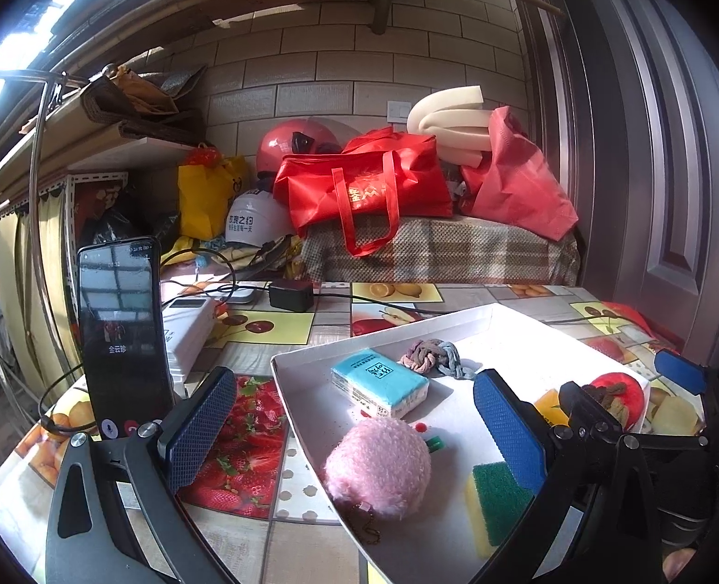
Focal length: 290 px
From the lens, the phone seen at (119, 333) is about 13 cm away.
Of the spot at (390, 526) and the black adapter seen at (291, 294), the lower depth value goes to the spot at (390, 526).
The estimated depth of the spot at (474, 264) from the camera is 64 cm.
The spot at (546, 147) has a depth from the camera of 69 cm.
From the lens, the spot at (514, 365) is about 29 cm away.
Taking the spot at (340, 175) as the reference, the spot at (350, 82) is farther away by 20 cm.
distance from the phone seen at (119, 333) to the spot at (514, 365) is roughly 37 cm
